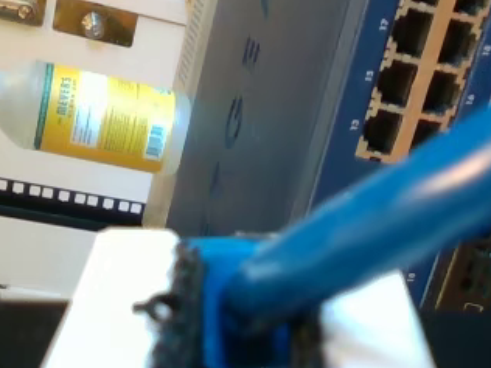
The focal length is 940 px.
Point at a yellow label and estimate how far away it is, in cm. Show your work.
Location: (101, 118)
Edges: (43, 106), (169, 131)
Apparent size = sqrt((169 - 43)^2 + (131 - 106)^2) = 128 px
Physical size: about 9.5 cm
Distance from the camera = focal length * physical size / apparent size = 940 * 9.5 / 128 = 69.8 cm
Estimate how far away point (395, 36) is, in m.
0.261
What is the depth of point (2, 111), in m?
0.694
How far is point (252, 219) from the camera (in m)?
0.333
